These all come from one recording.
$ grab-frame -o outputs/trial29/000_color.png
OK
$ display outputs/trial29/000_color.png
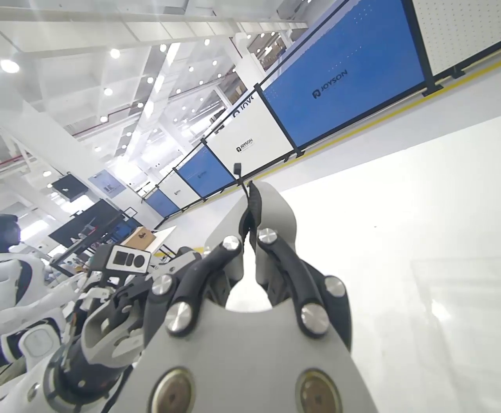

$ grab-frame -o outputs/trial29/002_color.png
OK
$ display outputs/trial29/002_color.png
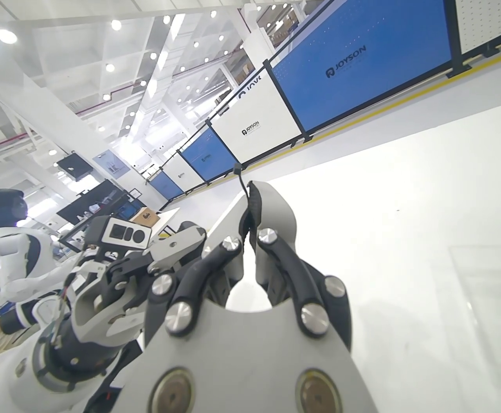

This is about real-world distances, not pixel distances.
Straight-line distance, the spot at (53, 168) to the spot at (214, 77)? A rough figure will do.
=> 530 centimetres
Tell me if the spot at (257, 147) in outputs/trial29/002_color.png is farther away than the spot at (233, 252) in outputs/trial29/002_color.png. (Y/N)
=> Y
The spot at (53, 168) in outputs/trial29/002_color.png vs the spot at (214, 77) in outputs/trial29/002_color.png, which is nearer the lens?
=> The spot at (53, 168) in outputs/trial29/002_color.png
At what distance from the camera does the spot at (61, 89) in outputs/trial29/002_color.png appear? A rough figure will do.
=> 461 centimetres
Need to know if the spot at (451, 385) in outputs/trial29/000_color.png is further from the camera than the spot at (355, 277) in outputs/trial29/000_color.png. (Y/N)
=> N
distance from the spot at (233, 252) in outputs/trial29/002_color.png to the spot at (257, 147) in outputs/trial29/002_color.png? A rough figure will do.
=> 289 centimetres
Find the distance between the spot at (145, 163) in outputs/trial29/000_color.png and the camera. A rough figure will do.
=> 593 centimetres
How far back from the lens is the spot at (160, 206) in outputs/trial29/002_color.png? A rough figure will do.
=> 467 centimetres
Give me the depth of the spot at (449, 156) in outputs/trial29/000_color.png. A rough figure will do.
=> 31 centimetres
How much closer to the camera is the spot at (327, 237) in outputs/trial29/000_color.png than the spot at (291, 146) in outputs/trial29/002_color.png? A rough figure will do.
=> 214 centimetres
